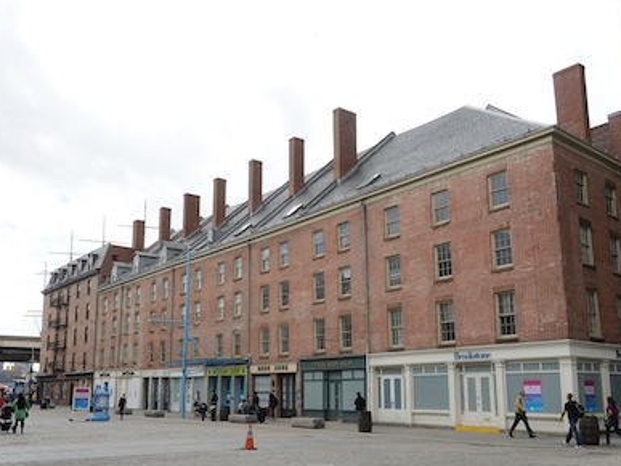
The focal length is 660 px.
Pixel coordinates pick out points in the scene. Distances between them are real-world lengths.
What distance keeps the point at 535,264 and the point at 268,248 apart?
21121 mm

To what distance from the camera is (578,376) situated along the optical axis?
26.2m

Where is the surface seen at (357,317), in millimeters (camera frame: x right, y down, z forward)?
(2573, 4645, 36584)

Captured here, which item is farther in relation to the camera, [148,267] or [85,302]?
[85,302]

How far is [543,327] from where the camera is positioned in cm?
2702

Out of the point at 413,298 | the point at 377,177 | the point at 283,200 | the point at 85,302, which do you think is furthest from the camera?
the point at 85,302

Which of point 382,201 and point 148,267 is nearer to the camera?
point 382,201

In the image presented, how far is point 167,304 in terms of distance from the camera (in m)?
56.6

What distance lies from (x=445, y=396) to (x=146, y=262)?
40005 millimetres

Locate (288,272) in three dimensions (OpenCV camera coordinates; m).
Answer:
(-1.43, 2.53, 42.78)

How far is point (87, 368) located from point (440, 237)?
2015 inches

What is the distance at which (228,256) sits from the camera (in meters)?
49.6

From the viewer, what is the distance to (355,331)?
36589 mm

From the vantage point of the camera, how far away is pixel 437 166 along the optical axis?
3270cm

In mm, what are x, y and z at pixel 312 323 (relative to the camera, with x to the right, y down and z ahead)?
(108, 5455, 40001)

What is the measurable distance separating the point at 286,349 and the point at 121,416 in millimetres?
12319

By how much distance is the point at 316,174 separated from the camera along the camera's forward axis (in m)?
51.1

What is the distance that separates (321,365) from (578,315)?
16050 mm

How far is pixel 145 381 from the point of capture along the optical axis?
5923 cm

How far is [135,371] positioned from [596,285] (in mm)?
43544

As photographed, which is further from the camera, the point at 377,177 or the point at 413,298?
the point at 377,177

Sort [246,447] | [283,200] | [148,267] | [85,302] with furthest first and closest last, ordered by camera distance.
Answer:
[85,302] → [148,267] → [283,200] → [246,447]

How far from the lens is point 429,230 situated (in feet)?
108
